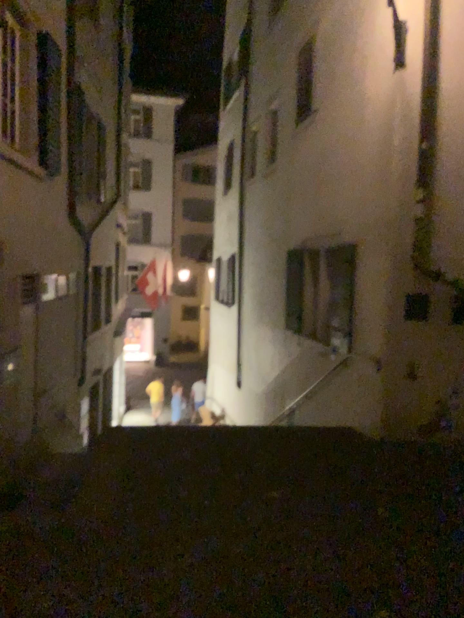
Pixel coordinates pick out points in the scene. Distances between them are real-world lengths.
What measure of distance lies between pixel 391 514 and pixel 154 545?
1.71 meters

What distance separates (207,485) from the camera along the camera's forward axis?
413cm

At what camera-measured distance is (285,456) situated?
4.87 metres

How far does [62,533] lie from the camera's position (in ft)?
10.8

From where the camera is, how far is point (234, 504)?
12.4ft

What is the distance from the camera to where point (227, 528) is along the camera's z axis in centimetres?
343

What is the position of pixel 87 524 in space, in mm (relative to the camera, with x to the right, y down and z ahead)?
(-954, 1470, 3434)

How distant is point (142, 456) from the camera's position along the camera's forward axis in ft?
15.9

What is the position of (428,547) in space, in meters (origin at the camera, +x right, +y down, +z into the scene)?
(1.26, 1.57, 3.31)

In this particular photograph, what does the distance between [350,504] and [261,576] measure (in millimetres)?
1193

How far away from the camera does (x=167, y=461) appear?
469 centimetres

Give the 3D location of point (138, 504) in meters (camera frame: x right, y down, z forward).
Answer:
(-0.67, 1.46, 3.75)

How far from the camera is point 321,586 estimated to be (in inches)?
112

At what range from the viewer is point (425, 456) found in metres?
4.89
